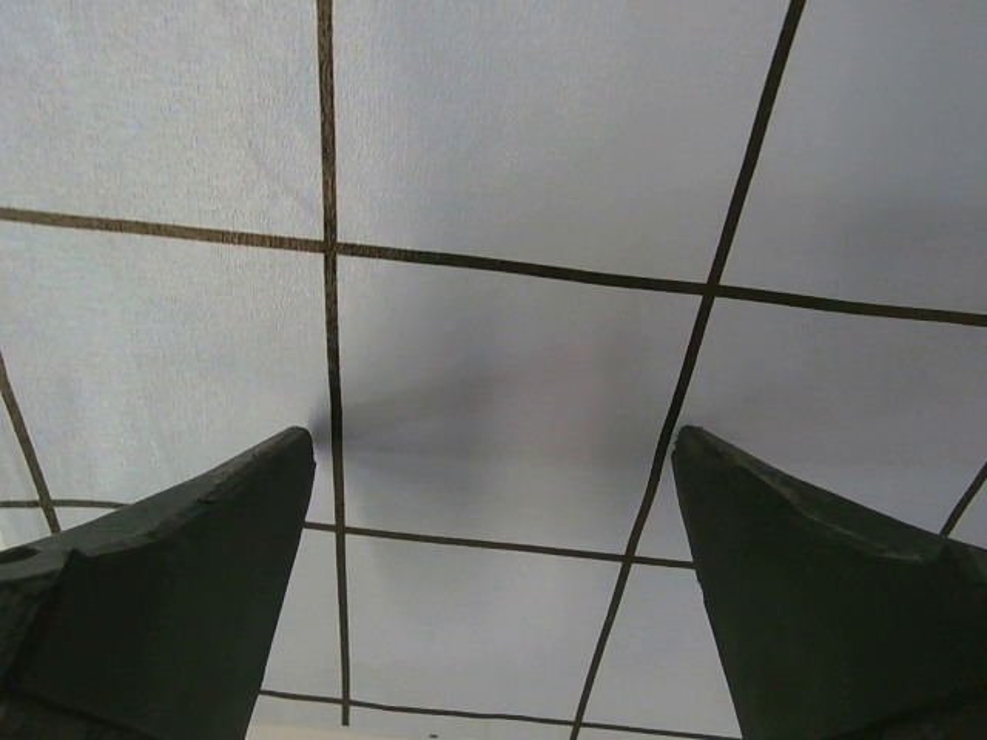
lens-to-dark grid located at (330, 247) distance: 12.9 cm
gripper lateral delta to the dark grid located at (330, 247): 3.4 cm left
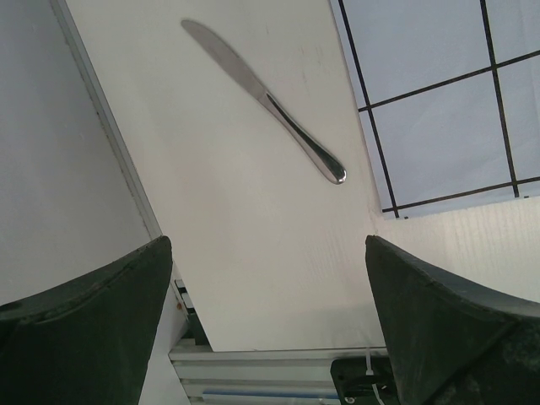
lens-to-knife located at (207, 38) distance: 27.3 cm
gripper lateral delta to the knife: 5.1 cm left
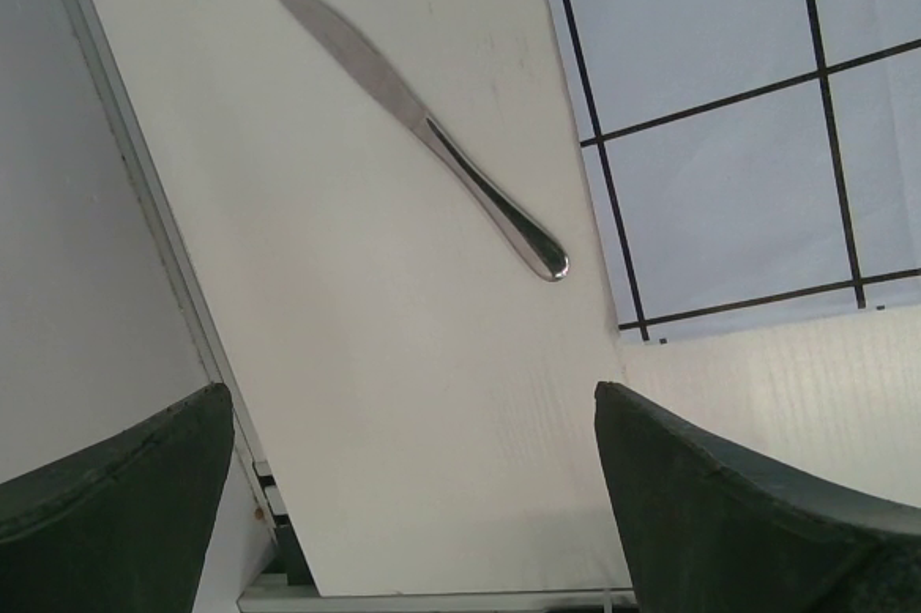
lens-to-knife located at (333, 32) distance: 28.9 cm
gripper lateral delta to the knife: 3.8 cm left
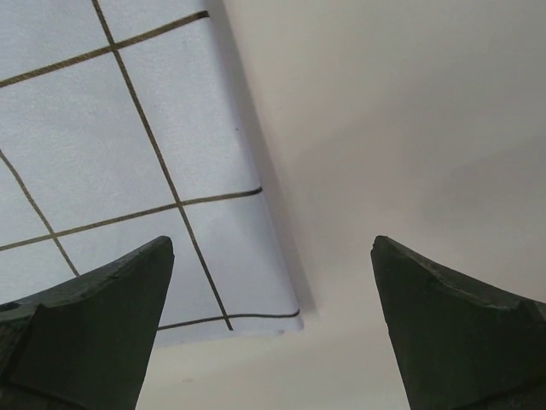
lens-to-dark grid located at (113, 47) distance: 15.7 cm
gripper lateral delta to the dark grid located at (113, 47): 7.5 cm left
